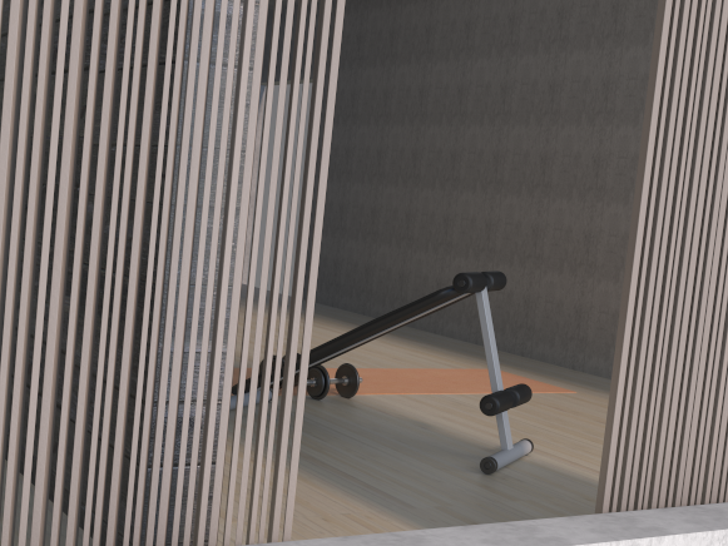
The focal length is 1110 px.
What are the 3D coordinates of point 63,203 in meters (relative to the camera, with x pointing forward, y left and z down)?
(2.00, 0.55, -0.13)

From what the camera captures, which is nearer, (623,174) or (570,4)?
(623,174)

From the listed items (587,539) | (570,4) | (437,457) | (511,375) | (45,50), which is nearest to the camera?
(45,50)

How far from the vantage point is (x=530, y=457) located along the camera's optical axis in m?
4.63

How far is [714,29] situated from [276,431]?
246 cm

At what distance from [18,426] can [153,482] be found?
11.9 inches

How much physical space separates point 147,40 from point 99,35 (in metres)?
0.83

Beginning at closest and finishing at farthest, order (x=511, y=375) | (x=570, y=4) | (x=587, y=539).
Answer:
(x=587, y=539), (x=511, y=375), (x=570, y=4)

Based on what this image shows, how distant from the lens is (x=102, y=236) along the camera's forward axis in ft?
6.83

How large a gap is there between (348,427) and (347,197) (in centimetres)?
519

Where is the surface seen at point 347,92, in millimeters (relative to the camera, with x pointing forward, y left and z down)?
(9908, 148, -1610)

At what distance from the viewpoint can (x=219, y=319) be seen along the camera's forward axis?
2.20 m

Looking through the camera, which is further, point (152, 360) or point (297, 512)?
point (297, 512)

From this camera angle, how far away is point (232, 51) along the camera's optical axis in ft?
7.07

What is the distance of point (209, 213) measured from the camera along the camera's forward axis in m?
2.73

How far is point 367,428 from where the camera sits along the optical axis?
15.9 ft

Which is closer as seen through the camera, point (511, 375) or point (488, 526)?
point (488, 526)

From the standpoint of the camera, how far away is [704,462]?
3083 mm

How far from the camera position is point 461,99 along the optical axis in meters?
8.58

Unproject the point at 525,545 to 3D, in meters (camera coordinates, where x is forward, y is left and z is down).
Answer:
(2.50, -0.36, 0.61)

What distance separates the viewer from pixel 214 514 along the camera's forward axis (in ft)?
7.38

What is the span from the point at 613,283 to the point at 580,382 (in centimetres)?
72

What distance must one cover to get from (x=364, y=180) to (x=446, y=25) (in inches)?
61.4
